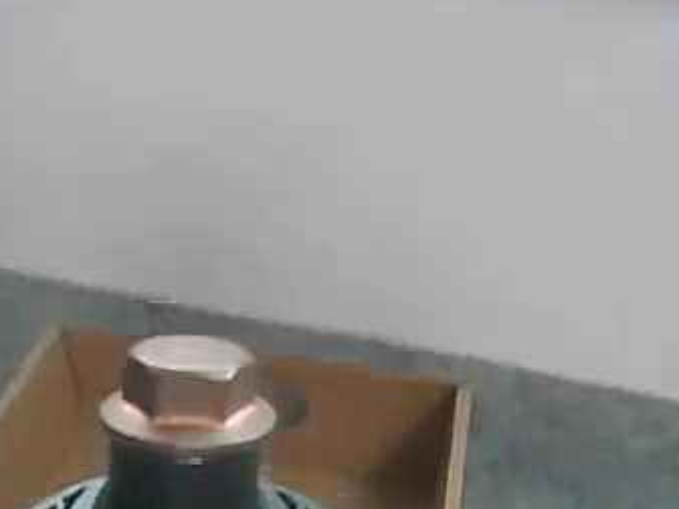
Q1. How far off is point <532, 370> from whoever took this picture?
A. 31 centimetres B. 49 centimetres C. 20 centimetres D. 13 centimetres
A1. B

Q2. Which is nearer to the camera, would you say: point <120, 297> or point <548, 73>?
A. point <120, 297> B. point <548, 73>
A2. B

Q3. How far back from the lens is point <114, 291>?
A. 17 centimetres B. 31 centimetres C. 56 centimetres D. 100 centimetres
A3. C

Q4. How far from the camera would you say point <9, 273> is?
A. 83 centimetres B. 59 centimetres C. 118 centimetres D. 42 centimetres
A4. B

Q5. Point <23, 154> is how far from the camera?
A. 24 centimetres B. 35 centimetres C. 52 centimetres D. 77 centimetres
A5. C

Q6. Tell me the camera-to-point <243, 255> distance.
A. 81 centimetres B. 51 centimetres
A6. B

